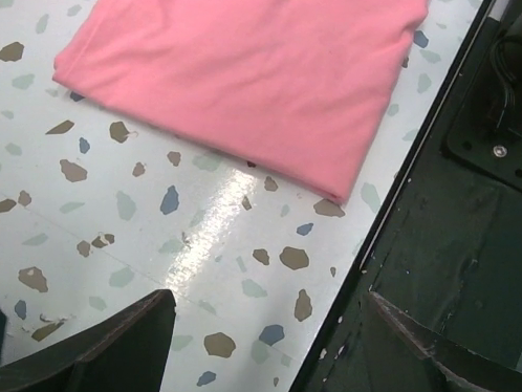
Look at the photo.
- Say the depth of the pink cloth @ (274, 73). Measure in centimetres. Round it.
- 28 cm
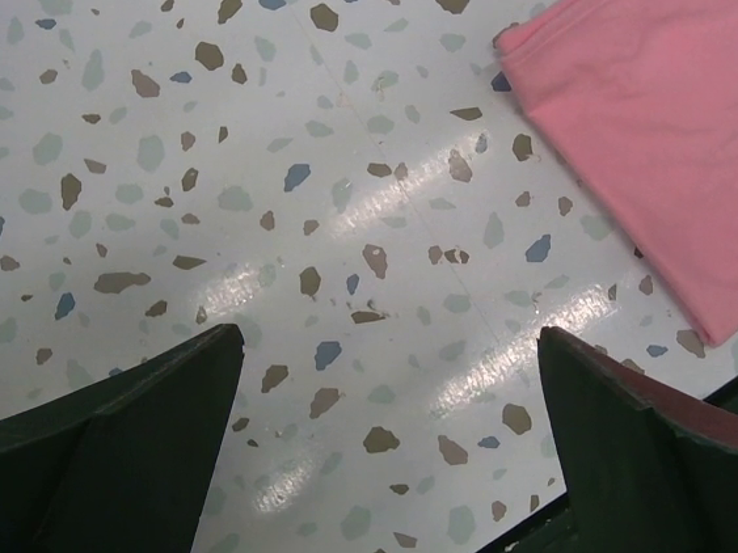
- Say the depth of the pink cloth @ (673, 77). Measure in centimetres. Round it.
- 29 cm
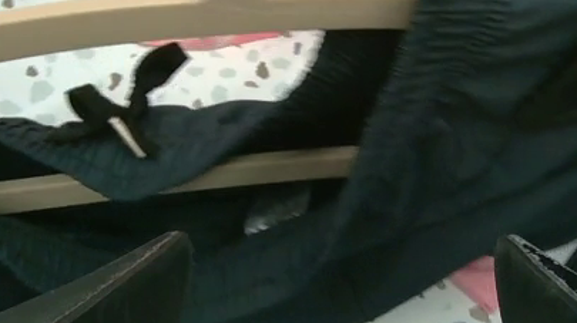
- Say the depth of the black drawstring. Measure in centimetres. Round it.
- 25 cm
